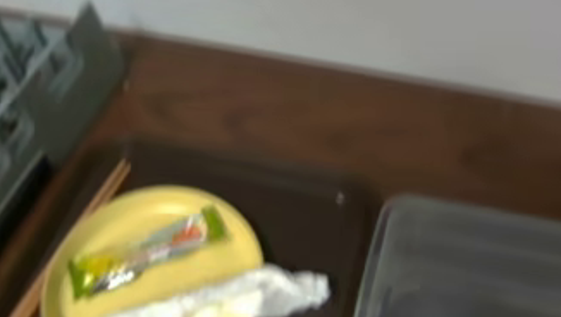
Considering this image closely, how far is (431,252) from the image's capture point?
1.555 ft

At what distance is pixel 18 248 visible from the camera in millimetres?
500

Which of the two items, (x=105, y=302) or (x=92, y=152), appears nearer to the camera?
(x=105, y=302)

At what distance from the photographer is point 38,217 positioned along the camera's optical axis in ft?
1.710

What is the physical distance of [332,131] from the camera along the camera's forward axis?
0.574m

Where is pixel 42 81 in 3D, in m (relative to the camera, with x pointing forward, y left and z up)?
(0.520, 0.226, 0.072)

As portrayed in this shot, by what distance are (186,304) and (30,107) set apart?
0.796ft

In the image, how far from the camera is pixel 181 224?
490 millimetres

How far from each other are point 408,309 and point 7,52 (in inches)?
20.43

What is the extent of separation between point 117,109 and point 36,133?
107 mm

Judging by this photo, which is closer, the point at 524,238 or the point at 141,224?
the point at 524,238

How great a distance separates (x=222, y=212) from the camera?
0.496 meters

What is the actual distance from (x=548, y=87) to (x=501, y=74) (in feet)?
0.147

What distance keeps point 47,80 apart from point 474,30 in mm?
410

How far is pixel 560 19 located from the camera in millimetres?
513

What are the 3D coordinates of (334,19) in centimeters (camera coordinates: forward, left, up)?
(58.8, -5.5, 14.2)

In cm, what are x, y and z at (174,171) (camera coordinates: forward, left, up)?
(54.6, 10.5, -1.3)

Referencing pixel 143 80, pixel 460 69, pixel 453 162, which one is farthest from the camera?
pixel 143 80

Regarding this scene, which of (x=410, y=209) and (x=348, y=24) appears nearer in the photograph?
(x=410, y=209)

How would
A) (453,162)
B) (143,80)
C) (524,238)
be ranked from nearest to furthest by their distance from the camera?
1. (524,238)
2. (453,162)
3. (143,80)

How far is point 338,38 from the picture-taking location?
606 mm

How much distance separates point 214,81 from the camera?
0.631 metres
